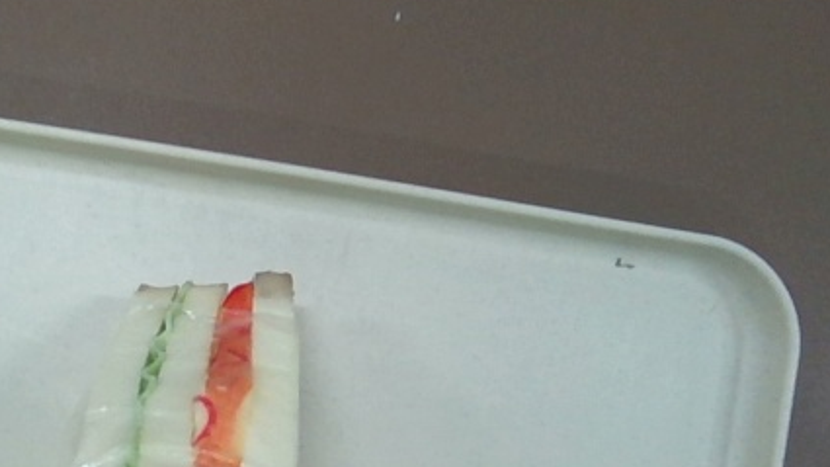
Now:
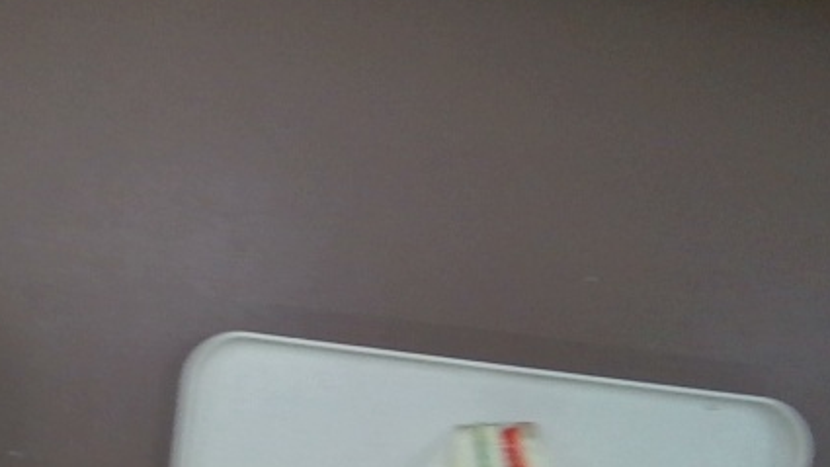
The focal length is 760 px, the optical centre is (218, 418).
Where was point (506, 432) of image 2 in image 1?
[232, 294]
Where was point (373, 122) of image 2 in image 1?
out of view
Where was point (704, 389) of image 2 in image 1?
[611, 222]
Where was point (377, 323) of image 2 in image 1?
out of view
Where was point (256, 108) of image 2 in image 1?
out of view
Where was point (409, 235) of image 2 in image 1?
out of view
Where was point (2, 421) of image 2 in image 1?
out of view
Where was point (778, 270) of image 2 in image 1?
[739, 5]
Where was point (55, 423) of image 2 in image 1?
out of view
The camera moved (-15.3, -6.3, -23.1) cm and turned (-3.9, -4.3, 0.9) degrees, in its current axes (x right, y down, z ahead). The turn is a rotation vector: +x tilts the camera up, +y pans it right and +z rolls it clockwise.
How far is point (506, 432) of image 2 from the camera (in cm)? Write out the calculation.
Match in image 1: (232, 294)
Lens distortion: small
Corrected for the turn = (232, 294) rotated by (3.9, 4.3, -0.9) degrees = (287, 239)
Disparity in x = 287 - 506 = -219 px
Pixels from centre = 287 - 218 = 69 px
Depth = (focal length × move right - pixels from centre × move ahead) / disparity = (760 × (-15.3) - 69 × (-23.1)) / (-219) = (-11628 - (-1593.9)) / (-219) = -10034.1 / (-219) = 45.8 cm
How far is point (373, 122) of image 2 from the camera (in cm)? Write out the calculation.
Match in image 1: out of view, so can't triangulate
Depth ≈ 45.2 cm
